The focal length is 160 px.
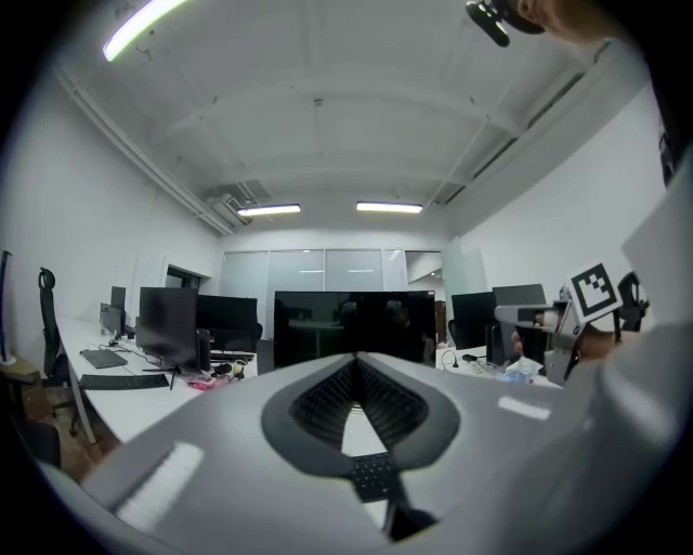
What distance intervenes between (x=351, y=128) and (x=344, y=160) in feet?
1.95

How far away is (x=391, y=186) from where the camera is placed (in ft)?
10.25

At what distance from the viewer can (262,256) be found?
3135 mm

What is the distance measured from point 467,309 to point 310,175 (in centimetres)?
321.3

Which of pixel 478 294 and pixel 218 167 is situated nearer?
pixel 478 294

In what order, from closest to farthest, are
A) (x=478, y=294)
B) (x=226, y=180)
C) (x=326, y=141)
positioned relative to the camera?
(x=478, y=294) → (x=326, y=141) → (x=226, y=180)

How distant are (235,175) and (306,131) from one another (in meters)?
1.55

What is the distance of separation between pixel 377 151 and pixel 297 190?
5.973 feet

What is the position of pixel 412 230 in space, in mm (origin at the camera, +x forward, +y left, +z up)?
(3388, -1392, 995)

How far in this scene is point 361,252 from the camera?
127.74 inches

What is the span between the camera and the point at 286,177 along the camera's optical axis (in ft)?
9.11

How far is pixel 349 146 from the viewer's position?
7.164 ft

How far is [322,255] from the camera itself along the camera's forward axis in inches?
125.53

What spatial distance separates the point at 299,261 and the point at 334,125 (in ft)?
7.86

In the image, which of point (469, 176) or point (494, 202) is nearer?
point (494, 202)

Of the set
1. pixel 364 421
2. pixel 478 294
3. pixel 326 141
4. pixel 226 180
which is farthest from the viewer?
pixel 226 180

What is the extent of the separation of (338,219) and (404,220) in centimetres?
146.0

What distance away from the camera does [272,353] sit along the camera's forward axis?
0.66 meters

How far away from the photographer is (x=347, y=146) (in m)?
2.18

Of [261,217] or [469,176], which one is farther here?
[261,217]

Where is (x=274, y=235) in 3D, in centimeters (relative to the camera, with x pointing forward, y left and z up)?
(324.1, 157.4, 84.5)

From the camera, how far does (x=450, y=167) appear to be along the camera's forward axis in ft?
7.98

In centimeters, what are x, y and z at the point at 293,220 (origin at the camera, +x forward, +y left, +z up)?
(332.1, 117.7, 118.5)
